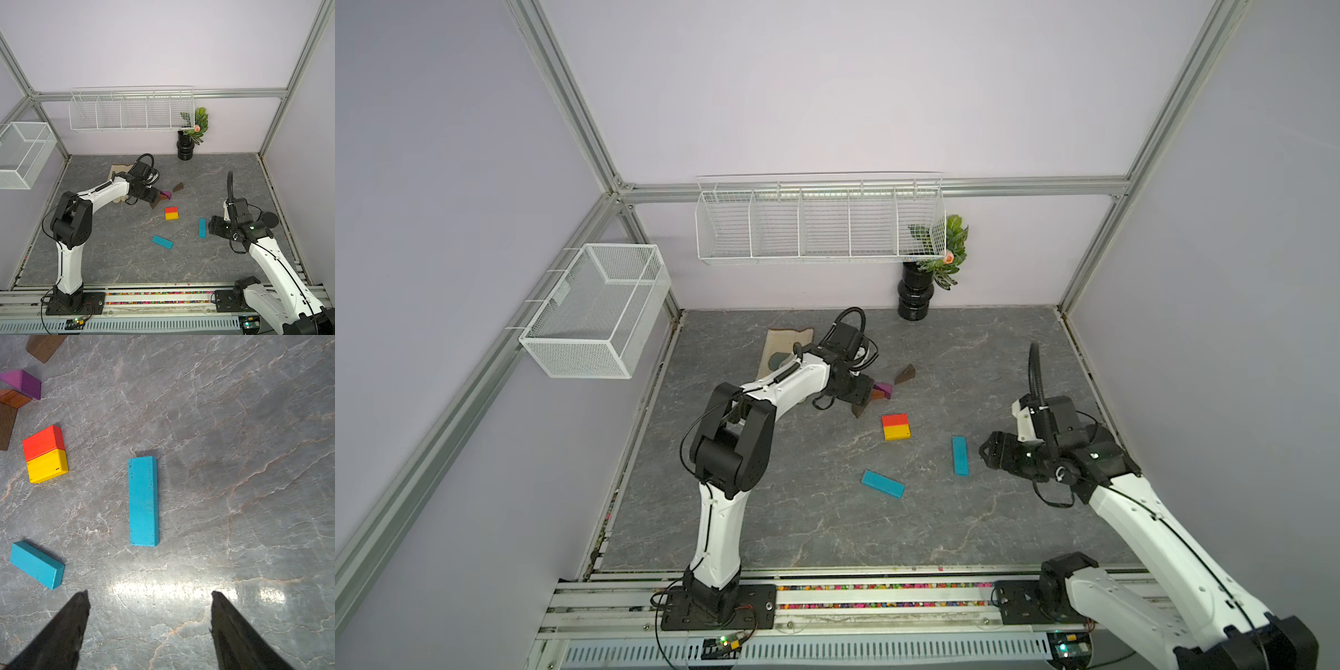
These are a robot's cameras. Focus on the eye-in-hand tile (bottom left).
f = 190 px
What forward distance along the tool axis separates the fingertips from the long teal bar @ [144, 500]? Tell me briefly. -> 4.7 inches forward.
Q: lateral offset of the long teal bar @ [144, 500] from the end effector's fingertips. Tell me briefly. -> That's 0.1 inches left.
